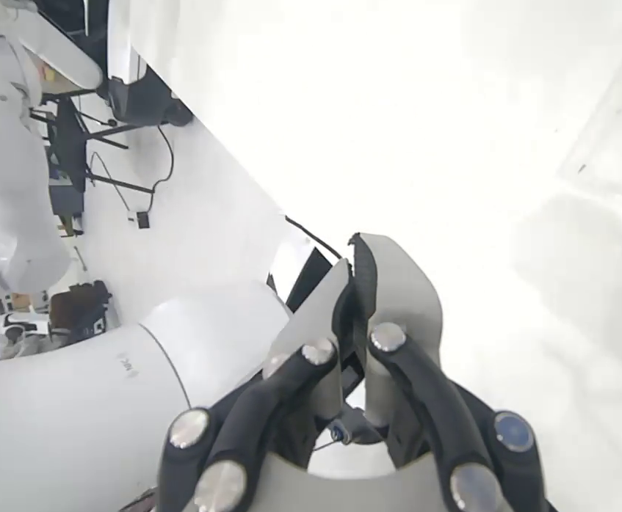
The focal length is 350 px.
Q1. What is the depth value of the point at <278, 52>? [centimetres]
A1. It's roughly 33.7 cm from the lens.

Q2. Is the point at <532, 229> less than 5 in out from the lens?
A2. no

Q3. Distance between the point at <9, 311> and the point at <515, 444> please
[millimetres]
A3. That's roughly 6113 mm.

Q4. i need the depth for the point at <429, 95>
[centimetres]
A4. About 22.6 cm.

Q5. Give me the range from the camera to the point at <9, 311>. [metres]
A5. 4.783 m from the camera.

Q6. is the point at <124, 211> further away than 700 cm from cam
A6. no

